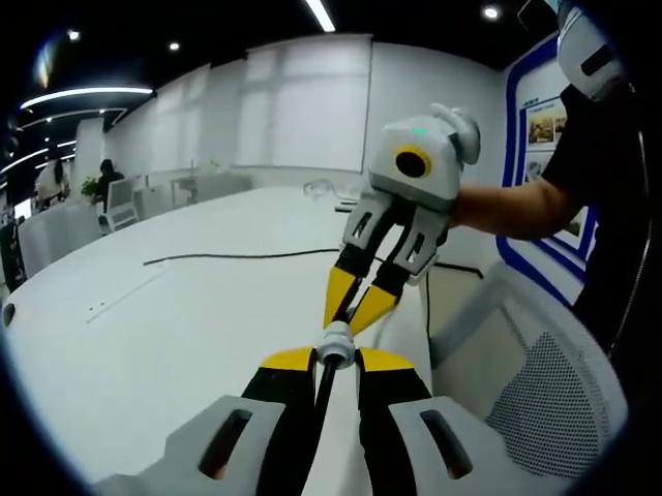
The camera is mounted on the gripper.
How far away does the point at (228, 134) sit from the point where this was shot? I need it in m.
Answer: Its depth is about 2.468 meters.
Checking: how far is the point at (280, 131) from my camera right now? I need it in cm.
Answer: Around 232.5 centimeters.
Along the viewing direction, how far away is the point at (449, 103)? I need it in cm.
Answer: It's 173.4 centimeters away.
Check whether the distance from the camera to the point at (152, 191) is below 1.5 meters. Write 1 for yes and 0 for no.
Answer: 0
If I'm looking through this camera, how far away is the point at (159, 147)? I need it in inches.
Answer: I'd estimate 108.8 inches.
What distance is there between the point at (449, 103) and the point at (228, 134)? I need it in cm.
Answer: Around 280.7 centimeters, point to point.
